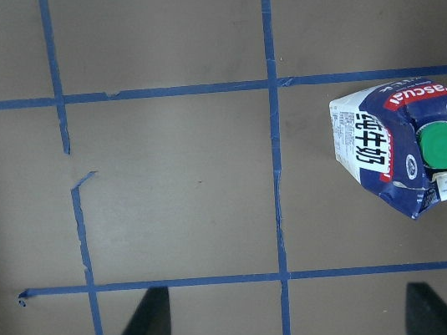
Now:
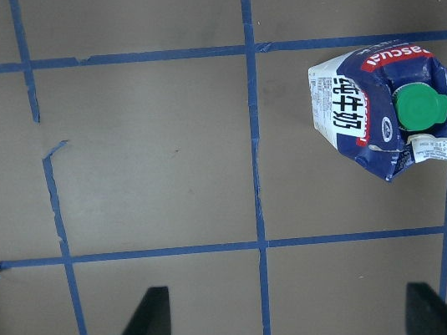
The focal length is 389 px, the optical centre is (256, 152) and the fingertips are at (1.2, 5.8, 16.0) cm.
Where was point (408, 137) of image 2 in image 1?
[433, 174]
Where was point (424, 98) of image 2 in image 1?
out of view
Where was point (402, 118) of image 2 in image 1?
[427, 156]
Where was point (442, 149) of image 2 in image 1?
out of view
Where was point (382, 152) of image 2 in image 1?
[407, 189]
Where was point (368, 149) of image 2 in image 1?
[392, 185]
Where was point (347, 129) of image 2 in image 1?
[370, 164]
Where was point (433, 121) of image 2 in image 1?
out of view
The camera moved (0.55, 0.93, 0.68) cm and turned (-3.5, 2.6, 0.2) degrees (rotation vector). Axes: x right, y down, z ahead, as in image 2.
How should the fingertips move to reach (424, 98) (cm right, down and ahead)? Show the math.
In image 1: out of view, so can't triangulate
Depth ≈ 25.7 cm
Right of the camera = (x − centre x) × depth ÷ focal length = (424 − 256) × 25.7 ÷ 389 = 11.1 cm
Down from the camera = (y − centre y) × depth ÷ focal length = (98 − 152) × 25.7 ÷ 389 = -3.6 cm
From the fingertips = (right, down, depth) − fingertips = (11.1, -3.6, 25.7) − (1.2, 5.8, 16.0) = (9.9, -9.4, 9.7) cm
Is that point where the fingertips would close? no
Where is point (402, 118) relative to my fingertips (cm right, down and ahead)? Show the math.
In image 1: (427, 156)
Lens distortion: small
Corrected for the turn = (427, 156) rotated by (3.5, -2.6, -0.2) degrees = (407, 132)
Parallax in y = 132 − 118 = 14 px
Pixels from centre = 132 − 152 = -20 px
Depth = (focal length × move down − pixels from centre × move ahead) ÷ parallax = (389 × 0.93 − (-20) × 0.68) ÷ 14 = (361.77 − (-13.6)) ÷ 14 = 375.37 ÷ 14 = 26.8 cm
Right of the camera = (x − centre x) × depth ÷ focal length = (402 − 256) × 26.8 ÷ 389 = 10.1 cm
Down from the camera = (y − centre y) × depth ÷ focal length = (118 − 152) × 26.8 ÷ 389 = -2.3 cm
From the fingertips = (right, down, depth) − fingertips = (10.1, -2.3, 26.8) − (1.2, 5.8, 16.0) = (8.9, -8.1, 10.8) cm
Is that point where the fingertips would close? no
